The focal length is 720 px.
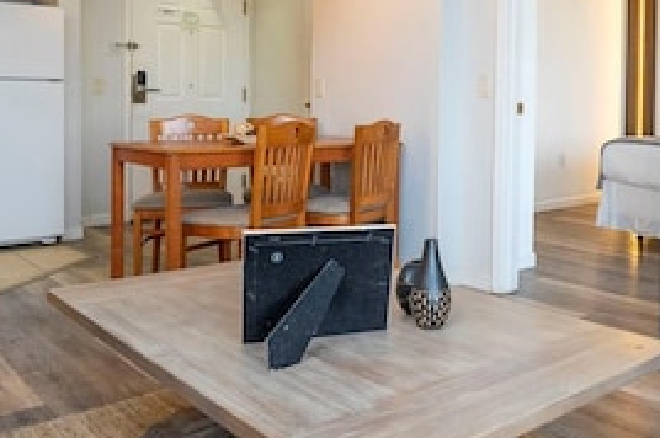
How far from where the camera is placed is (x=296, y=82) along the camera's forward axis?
6.37m

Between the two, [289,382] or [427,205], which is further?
[427,205]

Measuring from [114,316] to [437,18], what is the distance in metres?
2.37

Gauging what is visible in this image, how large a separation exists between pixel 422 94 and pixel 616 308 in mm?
1482

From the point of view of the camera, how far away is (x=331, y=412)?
4.16ft

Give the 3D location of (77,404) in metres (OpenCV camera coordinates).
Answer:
(-0.73, 0.55, 2.61)

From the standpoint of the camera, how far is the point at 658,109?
6180 mm

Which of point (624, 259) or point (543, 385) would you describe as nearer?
point (543, 385)

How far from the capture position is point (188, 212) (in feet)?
11.4

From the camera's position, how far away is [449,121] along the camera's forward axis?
145 inches

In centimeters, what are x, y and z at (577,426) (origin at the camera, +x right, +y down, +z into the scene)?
(74, 62, 213)

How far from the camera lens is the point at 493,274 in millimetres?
3585

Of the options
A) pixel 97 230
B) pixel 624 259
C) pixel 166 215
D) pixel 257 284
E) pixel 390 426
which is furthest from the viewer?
pixel 97 230

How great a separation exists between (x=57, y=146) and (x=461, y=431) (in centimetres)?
453

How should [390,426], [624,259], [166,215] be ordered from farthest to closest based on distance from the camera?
1. [624,259]
2. [166,215]
3. [390,426]

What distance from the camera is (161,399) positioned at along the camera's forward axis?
2.58 metres

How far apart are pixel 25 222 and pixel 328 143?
2.35 metres

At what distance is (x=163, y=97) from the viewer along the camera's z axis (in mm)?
6260

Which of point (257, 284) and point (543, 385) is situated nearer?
point (543, 385)

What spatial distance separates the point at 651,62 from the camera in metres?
6.29

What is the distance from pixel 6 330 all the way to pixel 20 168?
192 cm

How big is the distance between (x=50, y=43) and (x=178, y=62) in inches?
52.8

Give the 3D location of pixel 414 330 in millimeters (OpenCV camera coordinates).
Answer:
(200, 245, 1658)
